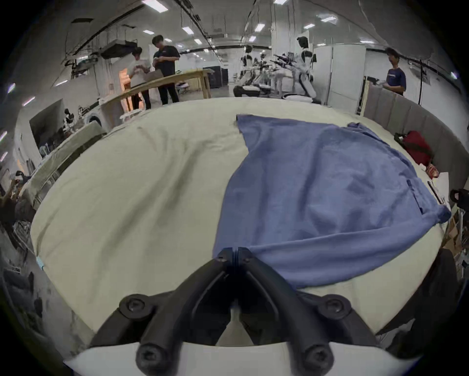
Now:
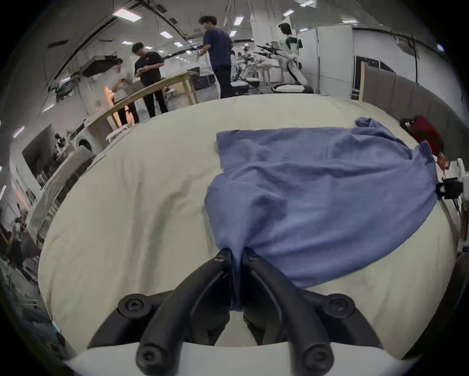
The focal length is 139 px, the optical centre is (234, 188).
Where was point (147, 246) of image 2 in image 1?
[181, 165]
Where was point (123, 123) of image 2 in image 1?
[135, 108]
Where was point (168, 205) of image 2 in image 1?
[200, 145]
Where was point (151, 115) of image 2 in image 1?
[163, 105]
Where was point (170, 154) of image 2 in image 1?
[196, 123]
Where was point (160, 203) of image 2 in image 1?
[193, 145]
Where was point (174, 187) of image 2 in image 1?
[204, 138]
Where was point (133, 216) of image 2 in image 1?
[166, 152]
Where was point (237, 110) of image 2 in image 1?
[251, 104]
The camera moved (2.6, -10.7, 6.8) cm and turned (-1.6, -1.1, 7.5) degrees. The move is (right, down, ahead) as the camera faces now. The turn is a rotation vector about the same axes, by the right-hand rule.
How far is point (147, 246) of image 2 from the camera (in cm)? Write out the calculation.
Match in image 1: (181, 165)
Lens distortion: too large to triangulate
Estimated depth ≈ 14.7 cm
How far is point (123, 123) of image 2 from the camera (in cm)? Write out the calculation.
Match in image 1: (135, 108)
Lens distortion: too large to triangulate
Estimated depth ≈ 191.5 cm
